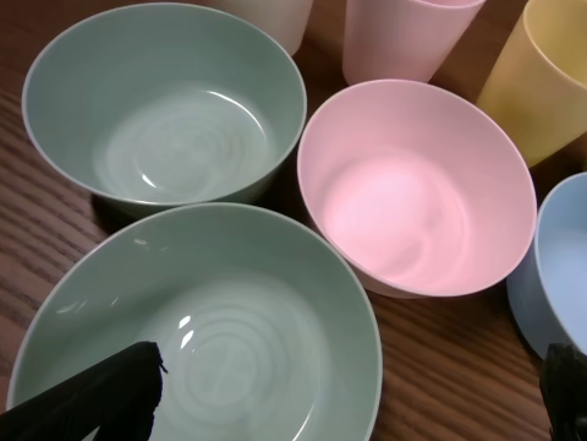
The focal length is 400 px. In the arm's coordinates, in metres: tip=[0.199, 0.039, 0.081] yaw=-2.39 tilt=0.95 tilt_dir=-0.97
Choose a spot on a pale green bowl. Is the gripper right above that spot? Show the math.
Pale green bowl: pixel (215, 281)
Where the gripper would land: (306, 391)
Offset right in the picture ≈ -0.047 m
Offset up in the picture ≈ 0.047 m
Picture right, in the arm's axes = (cos(yaw), sin(yaw)) = (cos(-2.39), sin(-2.39)) = (-0.731, -0.683)
Picture up, in the arm's axes = (-sin(yaw), cos(yaw)) = (0.683, -0.731)
Move = offset right · picture right + offset up · picture up = -0.047 · (-0.731, -0.683) + 0.047 · (0.683, -0.731) = (0.066, -0.002) m
Goal = tip + move = (0.199, 0.039) + (0.066, -0.002) = (0.265, 0.037) m
Distance to move = √(0.066² + (-0.002)²) = 0.066 m
Lined up (within 0.02 m)? 0.066 ≥ 0.02, so no
